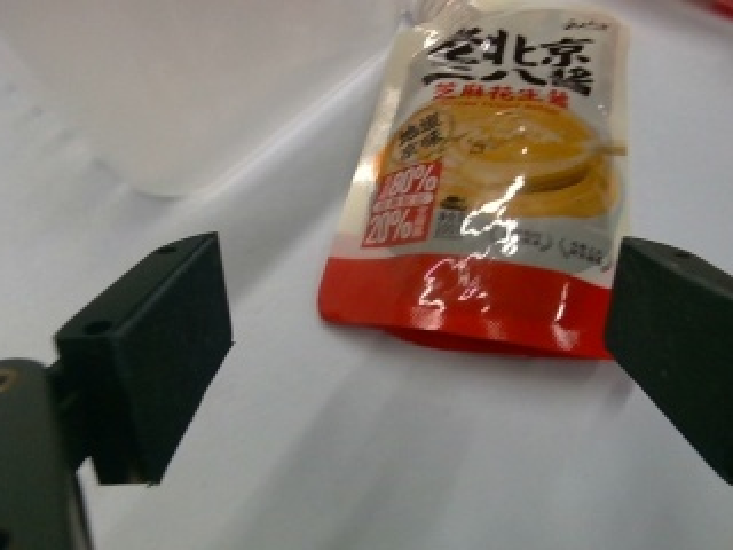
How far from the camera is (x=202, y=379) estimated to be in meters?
0.094

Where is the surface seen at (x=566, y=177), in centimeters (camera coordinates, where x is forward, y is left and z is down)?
(14.8, -6.1, -2.9)

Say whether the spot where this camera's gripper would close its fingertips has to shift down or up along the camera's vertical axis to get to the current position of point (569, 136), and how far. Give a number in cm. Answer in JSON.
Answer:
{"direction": "up", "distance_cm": 4.6}

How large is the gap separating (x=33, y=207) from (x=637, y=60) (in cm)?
24.2

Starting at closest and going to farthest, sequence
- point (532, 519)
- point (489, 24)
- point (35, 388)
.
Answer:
point (35, 388) < point (532, 519) < point (489, 24)

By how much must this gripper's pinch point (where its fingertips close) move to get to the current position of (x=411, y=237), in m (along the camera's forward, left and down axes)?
(0.034, 0.001, -0.013)

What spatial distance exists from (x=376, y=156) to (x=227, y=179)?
0.056 meters

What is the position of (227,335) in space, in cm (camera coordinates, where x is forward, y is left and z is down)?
(10.6, 2.9, 1.3)

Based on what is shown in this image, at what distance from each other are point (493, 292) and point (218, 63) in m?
0.105

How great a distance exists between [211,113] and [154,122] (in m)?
0.018

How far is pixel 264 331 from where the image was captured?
0.155m

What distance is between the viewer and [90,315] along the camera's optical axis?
0.246 ft

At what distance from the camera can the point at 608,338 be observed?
100 mm

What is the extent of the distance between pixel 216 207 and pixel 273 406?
78 mm

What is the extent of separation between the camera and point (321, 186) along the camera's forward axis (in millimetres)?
180

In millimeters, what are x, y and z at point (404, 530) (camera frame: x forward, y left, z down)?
(123, -9, 64)

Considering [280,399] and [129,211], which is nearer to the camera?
[280,399]

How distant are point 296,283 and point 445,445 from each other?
6.8cm

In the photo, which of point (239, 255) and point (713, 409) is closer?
point (713, 409)

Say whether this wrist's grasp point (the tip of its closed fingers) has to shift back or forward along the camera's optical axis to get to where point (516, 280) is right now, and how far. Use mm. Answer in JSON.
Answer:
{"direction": "forward", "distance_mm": 21}

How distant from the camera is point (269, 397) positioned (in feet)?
0.472

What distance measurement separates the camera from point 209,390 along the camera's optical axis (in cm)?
14.7

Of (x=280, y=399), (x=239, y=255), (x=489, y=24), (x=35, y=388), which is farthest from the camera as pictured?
(x=489, y=24)

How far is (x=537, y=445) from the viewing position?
0.129m

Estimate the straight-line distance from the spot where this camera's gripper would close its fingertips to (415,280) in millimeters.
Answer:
28

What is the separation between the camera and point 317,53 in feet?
0.586
